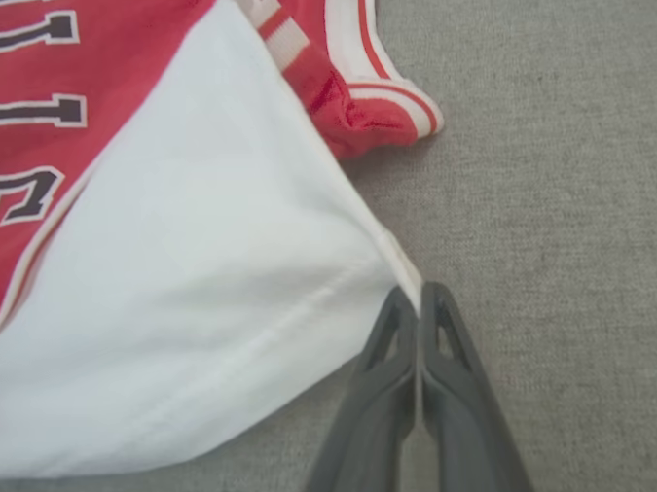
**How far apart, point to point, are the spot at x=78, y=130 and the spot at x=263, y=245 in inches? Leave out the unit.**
5.2

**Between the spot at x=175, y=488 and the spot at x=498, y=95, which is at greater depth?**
spot at x=498, y=95

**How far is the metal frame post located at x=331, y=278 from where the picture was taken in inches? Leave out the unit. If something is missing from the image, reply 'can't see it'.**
can't see it

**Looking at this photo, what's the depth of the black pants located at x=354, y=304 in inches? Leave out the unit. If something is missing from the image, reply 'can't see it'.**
can't see it

